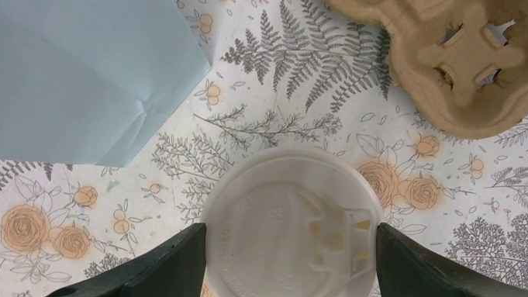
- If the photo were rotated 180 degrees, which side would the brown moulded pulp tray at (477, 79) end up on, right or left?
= left
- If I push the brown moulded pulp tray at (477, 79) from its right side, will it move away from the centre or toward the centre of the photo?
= toward the centre
